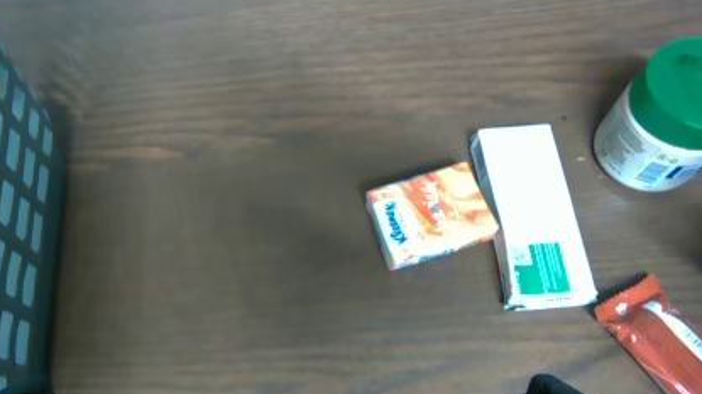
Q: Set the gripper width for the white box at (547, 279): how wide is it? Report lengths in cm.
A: 4.9 cm wide.
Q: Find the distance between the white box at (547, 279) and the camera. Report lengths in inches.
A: Around 13.4 in.
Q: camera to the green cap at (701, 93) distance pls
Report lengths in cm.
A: Maybe 31.2 cm.
